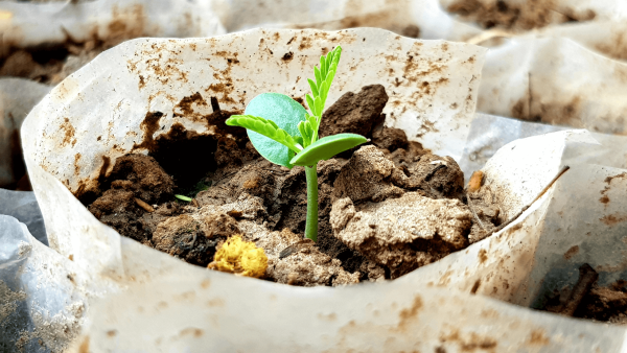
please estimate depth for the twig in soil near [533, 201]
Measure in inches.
It's about 8.3 in away.
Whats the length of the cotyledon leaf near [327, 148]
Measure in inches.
Estimated 0.7 in.
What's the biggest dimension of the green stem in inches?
Roughly 0.7 in.
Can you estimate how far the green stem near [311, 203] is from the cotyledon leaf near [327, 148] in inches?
I'd say 0.9 in.
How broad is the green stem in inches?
I'd put it at 0.1 in.
